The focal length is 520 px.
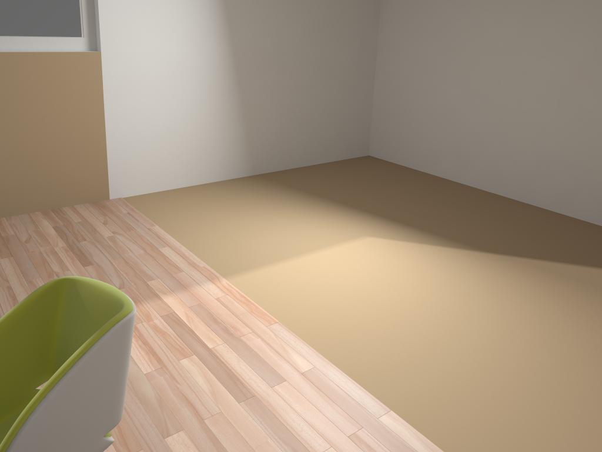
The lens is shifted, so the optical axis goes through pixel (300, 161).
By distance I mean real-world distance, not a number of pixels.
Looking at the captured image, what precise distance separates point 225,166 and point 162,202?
89cm

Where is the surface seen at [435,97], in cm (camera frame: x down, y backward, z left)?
(-71, -572, -148)

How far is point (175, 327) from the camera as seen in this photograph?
2.77 metres

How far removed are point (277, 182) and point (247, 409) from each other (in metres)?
3.27

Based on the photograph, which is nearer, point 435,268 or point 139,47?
point 435,268

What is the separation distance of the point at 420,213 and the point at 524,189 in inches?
46.6

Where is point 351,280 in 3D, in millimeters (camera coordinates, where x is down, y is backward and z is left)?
(769, -3363, -327)

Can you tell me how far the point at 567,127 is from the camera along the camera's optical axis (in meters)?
4.63

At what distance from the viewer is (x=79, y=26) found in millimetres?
4283

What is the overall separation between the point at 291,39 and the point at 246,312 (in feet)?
11.0

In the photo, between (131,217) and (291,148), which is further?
(291,148)

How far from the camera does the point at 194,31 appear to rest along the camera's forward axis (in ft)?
15.7

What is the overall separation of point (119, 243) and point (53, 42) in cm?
175

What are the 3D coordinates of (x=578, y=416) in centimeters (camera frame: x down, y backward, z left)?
(110, -224, -120)

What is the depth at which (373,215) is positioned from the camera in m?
4.54

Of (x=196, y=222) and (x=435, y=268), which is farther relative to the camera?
(x=196, y=222)

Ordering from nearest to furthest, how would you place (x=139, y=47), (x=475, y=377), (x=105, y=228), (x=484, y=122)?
(x=475, y=377) < (x=105, y=228) < (x=139, y=47) < (x=484, y=122)

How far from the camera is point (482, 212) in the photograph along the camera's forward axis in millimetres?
4736

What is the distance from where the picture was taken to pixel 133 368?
2433mm

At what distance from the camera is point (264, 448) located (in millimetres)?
2006

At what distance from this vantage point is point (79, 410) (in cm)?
133

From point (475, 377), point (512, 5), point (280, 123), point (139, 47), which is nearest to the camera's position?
point (475, 377)

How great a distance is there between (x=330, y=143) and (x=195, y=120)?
1820mm
